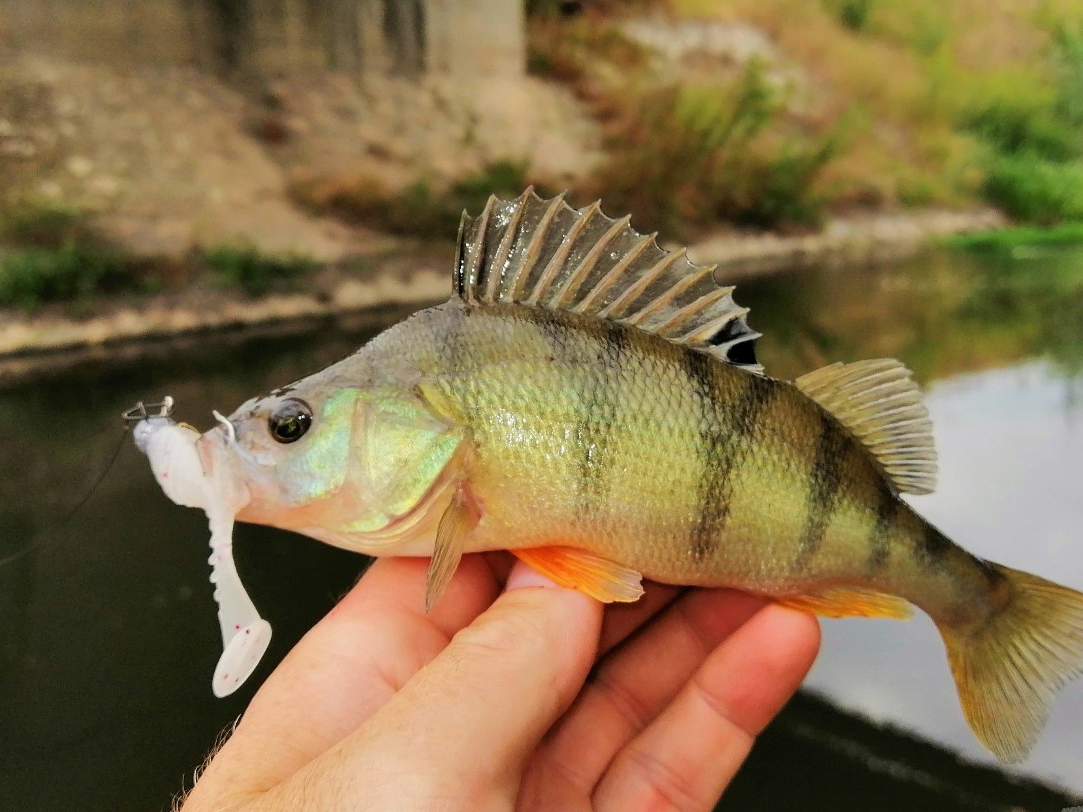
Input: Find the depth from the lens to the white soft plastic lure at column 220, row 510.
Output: about 5.9 inches
